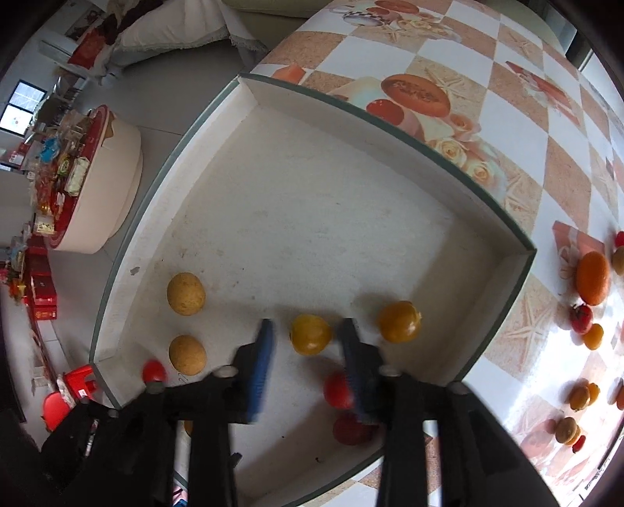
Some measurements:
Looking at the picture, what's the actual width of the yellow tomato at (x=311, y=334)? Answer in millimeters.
Probably around 22mm.
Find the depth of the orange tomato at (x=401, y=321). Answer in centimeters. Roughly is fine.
It's about 11cm away.
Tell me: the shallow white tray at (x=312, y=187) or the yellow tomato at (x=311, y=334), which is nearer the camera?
The yellow tomato is closer.
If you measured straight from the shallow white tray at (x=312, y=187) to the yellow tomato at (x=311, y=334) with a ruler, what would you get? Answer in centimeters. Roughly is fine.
8cm or so.
